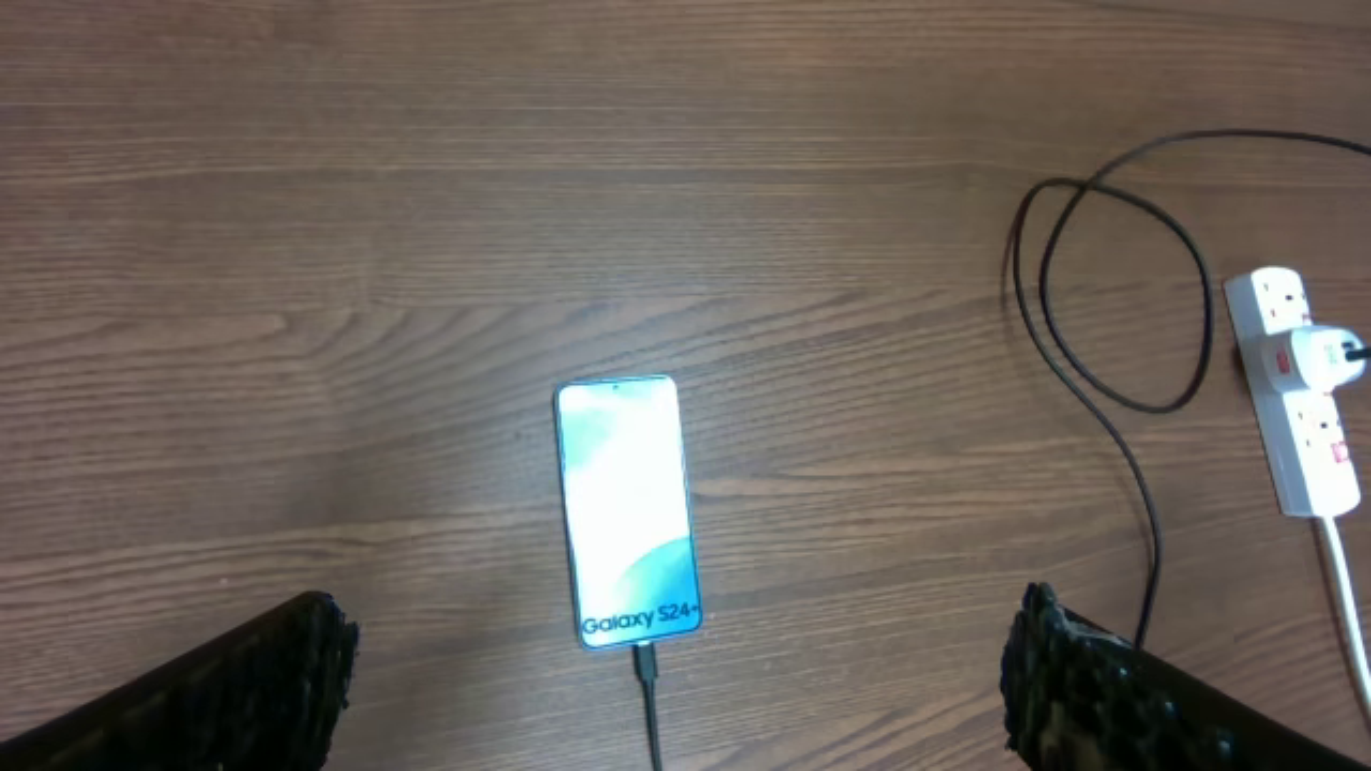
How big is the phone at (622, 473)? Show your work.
Real size ≈ 15.8 cm
Opposite edges: (612, 380), (641, 642)
Size in the image = √((641 − 612)² + (642 − 380)²) = 264 px
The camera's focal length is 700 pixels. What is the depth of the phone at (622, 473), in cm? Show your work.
Depth = focal length × real size / size in the image = 700 × 15.8 / 264 = 41.9 cm
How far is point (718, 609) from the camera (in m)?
0.44
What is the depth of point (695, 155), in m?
0.48
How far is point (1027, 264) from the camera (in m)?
0.54
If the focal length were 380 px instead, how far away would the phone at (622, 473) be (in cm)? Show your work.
Depth = focal length × real size / size in the image = 380 × 15.8 / 264 = 22.7 cm
